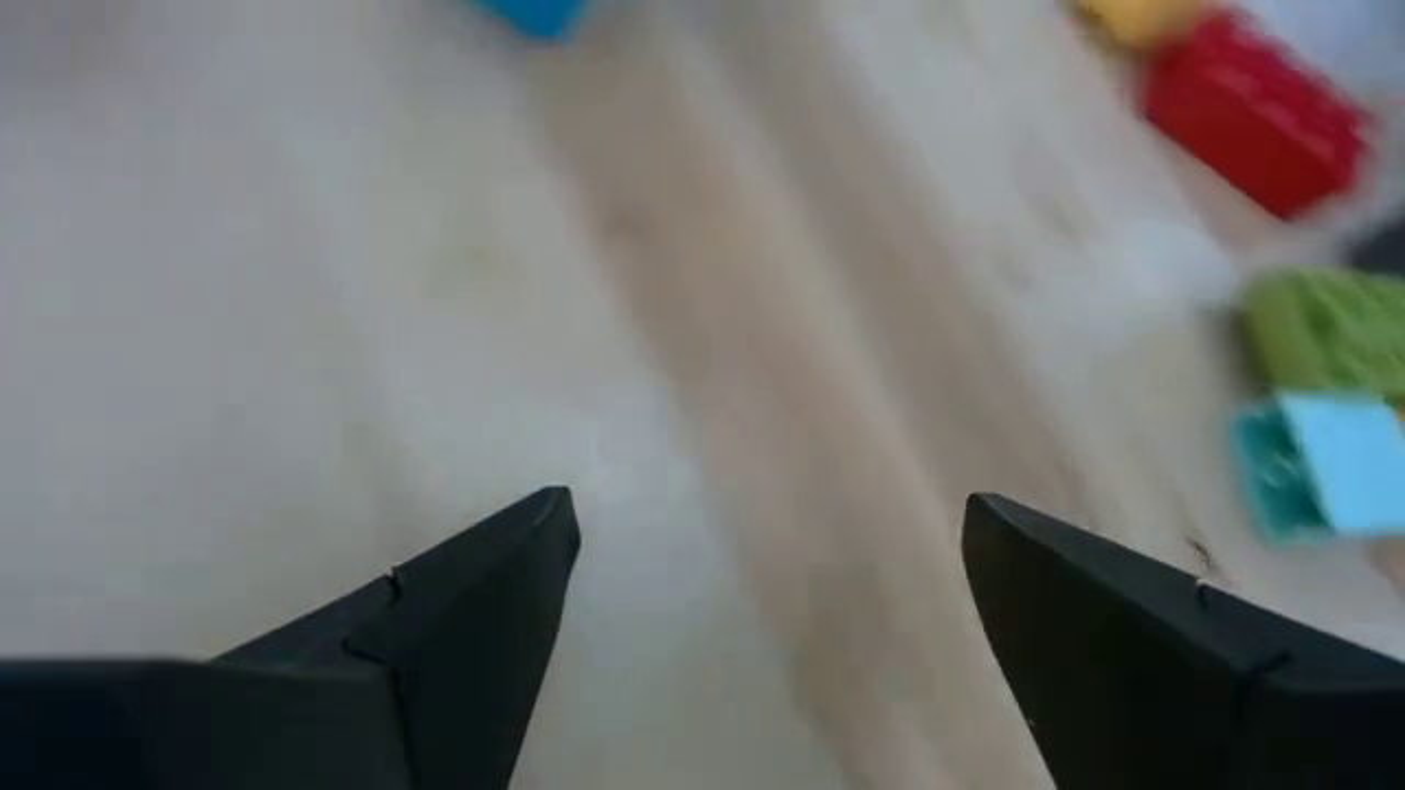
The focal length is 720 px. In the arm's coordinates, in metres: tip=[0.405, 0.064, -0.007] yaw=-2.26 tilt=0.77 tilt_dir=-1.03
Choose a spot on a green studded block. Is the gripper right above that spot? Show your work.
Green studded block: pixel (1324, 314)
Going straight down, the gripper lands at: (754, 527)
Offset right in the picture ≈ 0.152 m
Offset up in the picture ≈ 0.061 m
Picture right, in the arm's axes = (cos(yaw), sin(yaw)) = (cos(-2.26), sin(-2.26)) = (-0.636, -0.772)
Picture up, in the arm's axes = (-sin(yaw), cos(yaw)) = (0.772, -0.636)
Move = offset right × picture right + offset up × picture up = 0.152 × (-0.636, -0.772) + 0.061 × (0.772, -0.636) = (-0.050, -0.156) m
Target = tip + move = (0.405, 0.064) + (-0.050, -0.156) = (0.355, -0.092) m
Distance to move = √((-0.050)² + (-0.156)²) = 0.164 m
Lined up (within 0.02 m)? 0.164 ≥ 0.02, so no
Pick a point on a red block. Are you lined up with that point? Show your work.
Red block: pixel (1256, 113)
Going straight down, the gripper lands at: (754, 527)
Offset right in the picture ≈ 0.141 m
Offset up in the picture ≈ 0.116 m
Picture right, in the arm's axes = (cos(yaw), sin(yaw)) = (cos(-2.26), sin(-2.26)) = (-0.636, -0.772)
Picture up, in the arm's axes = (-sin(yaw), cos(yaw)) = (0.772, -0.636)
Move = offset right × picture right + offset up × picture up = 0.141 × (-0.636, -0.772) + 0.116 × (0.772, -0.636) = (0.000, -0.183) m
Target = tip + move = (0.405, 0.064) + (0.000, -0.183) = (0.405, -0.119) m
Distance to move = √(0.000² + (-0.183)²) = 0.183 m
Lined up (within 0.02 m)? 0.183 ≥ 0.02, so no
